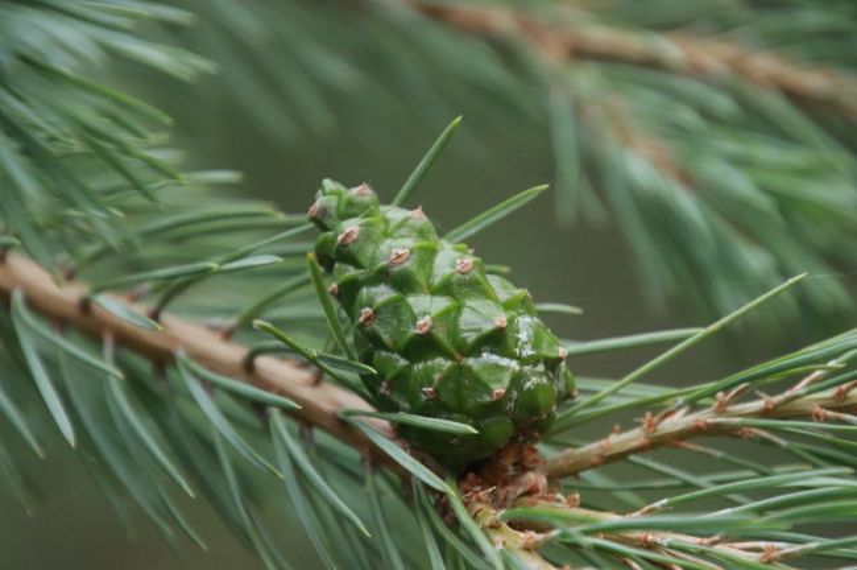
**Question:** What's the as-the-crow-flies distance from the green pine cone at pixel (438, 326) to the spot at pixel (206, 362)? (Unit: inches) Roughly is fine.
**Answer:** 2

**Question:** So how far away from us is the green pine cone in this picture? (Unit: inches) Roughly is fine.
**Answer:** 8

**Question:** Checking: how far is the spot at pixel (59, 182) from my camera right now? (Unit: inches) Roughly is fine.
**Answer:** 9

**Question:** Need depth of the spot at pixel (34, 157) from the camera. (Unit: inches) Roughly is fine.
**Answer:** 9

